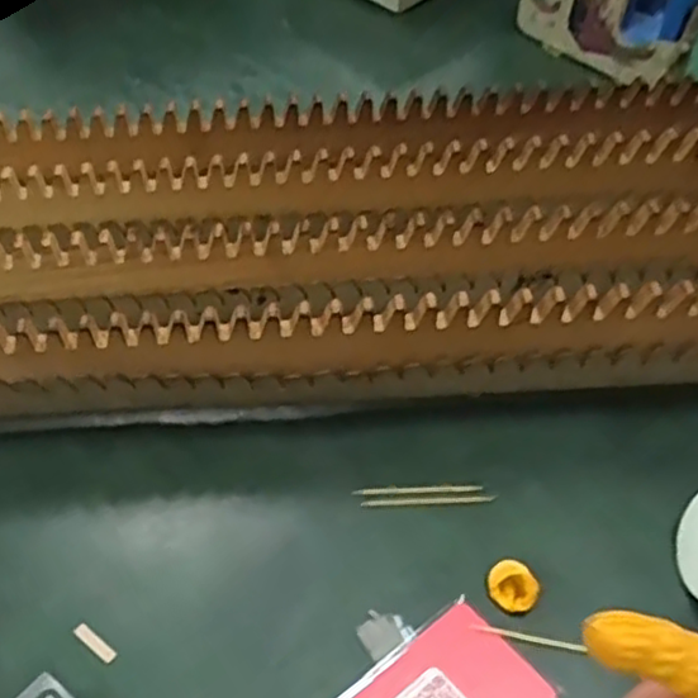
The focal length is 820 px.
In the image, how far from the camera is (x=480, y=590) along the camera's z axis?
1.192 feet

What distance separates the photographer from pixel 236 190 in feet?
1.46

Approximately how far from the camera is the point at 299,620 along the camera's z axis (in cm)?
34.9

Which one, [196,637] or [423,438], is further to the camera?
[423,438]

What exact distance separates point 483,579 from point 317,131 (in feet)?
0.86

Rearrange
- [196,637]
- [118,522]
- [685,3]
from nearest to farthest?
[196,637], [118,522], [685,3]

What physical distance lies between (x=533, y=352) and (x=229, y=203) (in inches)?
7.09

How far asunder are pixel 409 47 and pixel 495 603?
0.45m

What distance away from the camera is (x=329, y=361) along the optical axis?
1.252ft

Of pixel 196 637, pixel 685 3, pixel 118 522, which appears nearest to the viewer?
pixel 196 637

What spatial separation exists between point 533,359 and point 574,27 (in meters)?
0.33

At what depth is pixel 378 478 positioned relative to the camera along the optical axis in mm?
400

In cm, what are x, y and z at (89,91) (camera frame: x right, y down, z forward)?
(-19.9, -19.6, 62.8)

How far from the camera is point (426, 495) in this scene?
394 millimetres

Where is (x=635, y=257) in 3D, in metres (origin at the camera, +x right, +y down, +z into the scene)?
(0.141, -0.044, 0.426)

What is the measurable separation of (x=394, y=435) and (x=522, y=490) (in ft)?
0.22

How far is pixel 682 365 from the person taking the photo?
40.1 centimetres

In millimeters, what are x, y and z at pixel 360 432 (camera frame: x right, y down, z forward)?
(5, 43, 414)

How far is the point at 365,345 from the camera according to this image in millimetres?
379

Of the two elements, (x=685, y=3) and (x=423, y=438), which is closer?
(x=423, y=438)

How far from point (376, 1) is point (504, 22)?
103mm

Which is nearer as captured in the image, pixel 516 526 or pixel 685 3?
pixel 516 526

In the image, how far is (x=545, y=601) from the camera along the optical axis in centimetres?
36.3
